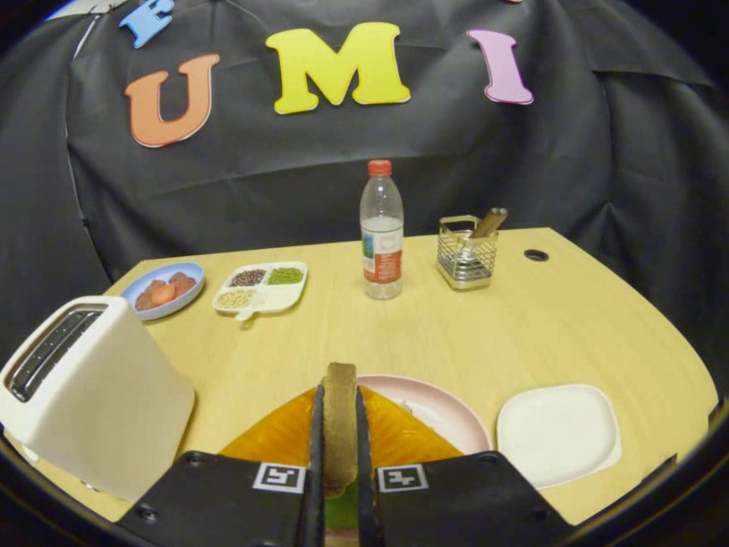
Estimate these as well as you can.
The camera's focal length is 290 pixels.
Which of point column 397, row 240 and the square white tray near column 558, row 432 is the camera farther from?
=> point column 397, row 240
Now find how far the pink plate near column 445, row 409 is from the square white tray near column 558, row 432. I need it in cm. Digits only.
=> 13.8
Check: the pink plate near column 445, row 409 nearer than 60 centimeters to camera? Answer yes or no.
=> Yes
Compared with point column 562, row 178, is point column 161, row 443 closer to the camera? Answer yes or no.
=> Yes
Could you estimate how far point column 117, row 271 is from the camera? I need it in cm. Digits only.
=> 71.7
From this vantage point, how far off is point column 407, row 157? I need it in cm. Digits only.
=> 70.7
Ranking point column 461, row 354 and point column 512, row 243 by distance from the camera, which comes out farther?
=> point column 512, row 243
